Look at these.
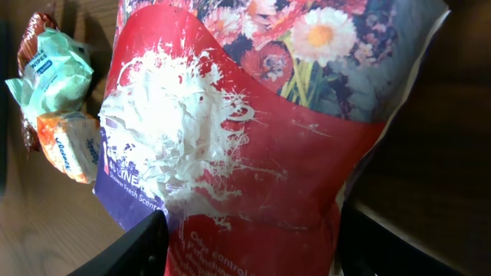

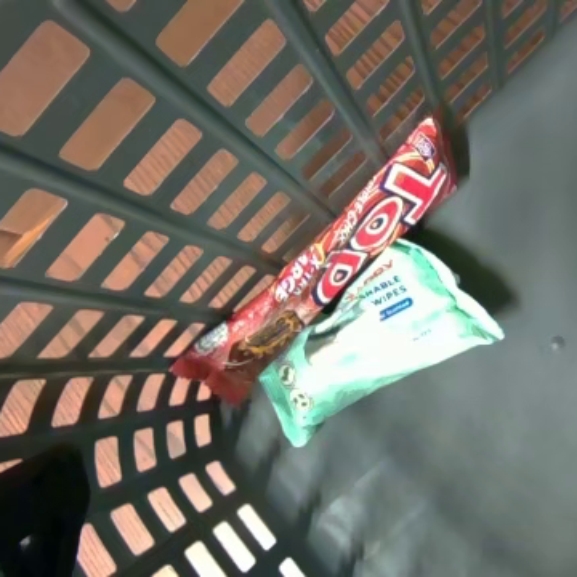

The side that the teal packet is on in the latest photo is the right.
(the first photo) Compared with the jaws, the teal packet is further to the left in the image.
